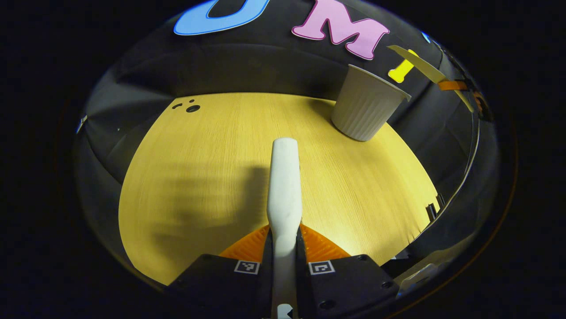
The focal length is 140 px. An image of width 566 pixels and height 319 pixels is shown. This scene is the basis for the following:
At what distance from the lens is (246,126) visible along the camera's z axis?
346 millimetres

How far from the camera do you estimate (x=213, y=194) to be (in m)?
0.222

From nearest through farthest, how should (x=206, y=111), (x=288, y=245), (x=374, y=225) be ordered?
(x=288, y=245)
(x=374, y=225)
(x=206, y=111)

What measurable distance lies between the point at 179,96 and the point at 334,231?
0.692 m

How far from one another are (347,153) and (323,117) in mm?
173

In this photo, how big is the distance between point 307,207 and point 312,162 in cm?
11.7

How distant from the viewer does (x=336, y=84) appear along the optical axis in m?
0.458

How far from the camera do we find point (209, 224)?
0.188 m

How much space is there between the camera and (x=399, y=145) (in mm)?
469

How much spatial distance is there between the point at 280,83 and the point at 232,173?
1.338 ft

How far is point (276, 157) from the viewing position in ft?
0.538

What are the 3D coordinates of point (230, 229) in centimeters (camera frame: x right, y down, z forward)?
(-8.4, 12.1, 19.1)

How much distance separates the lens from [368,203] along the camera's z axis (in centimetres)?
26.3

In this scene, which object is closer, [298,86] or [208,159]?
[208,159]

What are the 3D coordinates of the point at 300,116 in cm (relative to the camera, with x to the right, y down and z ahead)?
(5.3, -16.3, 41.7)

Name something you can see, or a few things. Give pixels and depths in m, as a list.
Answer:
- yellow wood counter [199,177]: 0.236 m
- garbage bin [364,108]: 0.308 m
- small broom [284,185]: 0.140 m

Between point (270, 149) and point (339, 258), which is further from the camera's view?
point (270, 149)

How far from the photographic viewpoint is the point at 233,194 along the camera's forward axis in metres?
0.231
